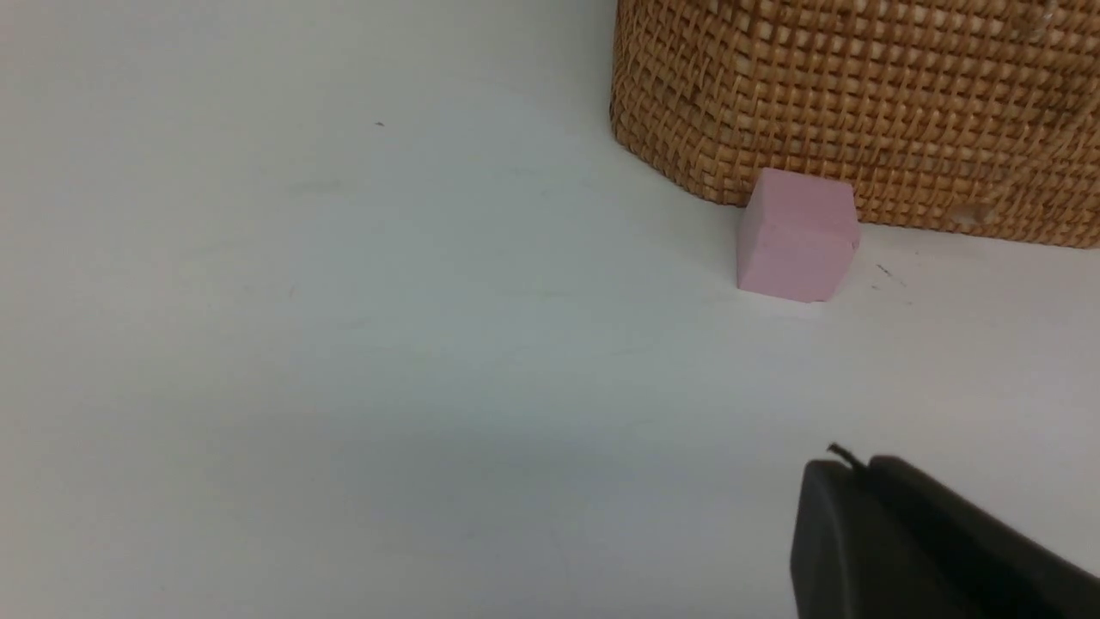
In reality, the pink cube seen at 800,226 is 4.5cm wide.
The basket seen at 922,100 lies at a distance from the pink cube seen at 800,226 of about 7.2cm.
